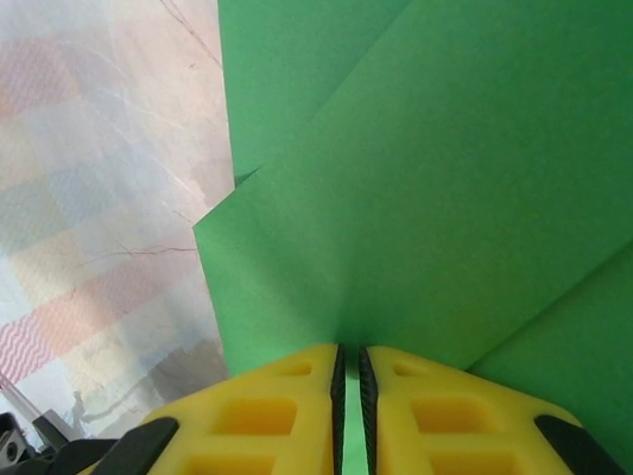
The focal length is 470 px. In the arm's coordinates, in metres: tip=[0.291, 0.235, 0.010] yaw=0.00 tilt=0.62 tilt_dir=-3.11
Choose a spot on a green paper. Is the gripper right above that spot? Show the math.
Green paper: pixel (631, 350)
Going straight down, the gripper lands at: (356, 365)
Offset right in the image ~ 0.042 m
Offset up in the image ~ 0.029 m
Image right, in the arm's axes = (cos(yaw), sin(yaw)) = (cos(0.00), sin(0.00)) = (1.000, 0.000)
Image up, in the arm's axes = (-sin(yaw), cos(yaw)) = (0.000, 1.000)
Move = offset right * image right + offset up * image up = 0.042 * (1.000, 0.000) + 0.029 * (0.000, 1.000) = (0.042, 0.029) m
Target = tip + move = (0.291, 0.235) + (0.042, 0.029) = (0.333, 0.264) m
Distance to move = sqrt(0.042**2 + 0.029**2) = 0.051 m
Lined up (within 0.02 m)? 0.051 >= 0.02, so no
